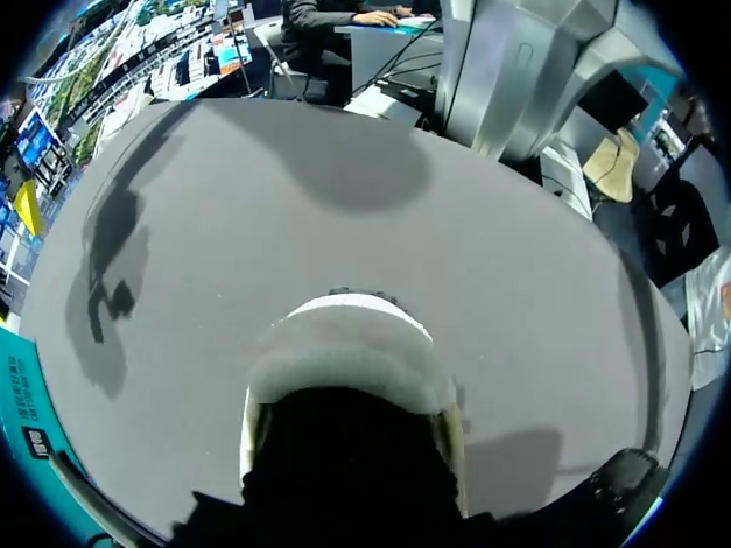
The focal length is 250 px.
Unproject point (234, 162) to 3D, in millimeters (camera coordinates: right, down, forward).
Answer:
(-141, -121, 221)

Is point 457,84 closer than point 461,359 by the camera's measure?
No

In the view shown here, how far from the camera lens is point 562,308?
167 millimetres

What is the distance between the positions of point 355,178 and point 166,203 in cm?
21.5

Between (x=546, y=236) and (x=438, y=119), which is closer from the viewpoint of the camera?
(x=546, y=236)

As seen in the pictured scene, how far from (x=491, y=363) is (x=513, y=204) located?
15.4cm

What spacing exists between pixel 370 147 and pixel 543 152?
73.0cm

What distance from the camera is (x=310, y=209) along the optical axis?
0.646 ft

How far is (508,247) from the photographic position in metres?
0.188

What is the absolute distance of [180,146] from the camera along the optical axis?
0.243 meters

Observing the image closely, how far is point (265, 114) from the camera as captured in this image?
25.7 centimetres

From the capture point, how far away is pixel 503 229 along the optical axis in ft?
0.639

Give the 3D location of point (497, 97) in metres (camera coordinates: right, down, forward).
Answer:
(0.268, -0.353, 0.348)

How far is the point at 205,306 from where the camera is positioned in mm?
162

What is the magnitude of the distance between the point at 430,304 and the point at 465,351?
0.042 m

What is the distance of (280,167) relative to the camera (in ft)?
0.709

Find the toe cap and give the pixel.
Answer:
(345, 349)

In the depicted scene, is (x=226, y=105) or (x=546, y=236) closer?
(x=546, y=236)
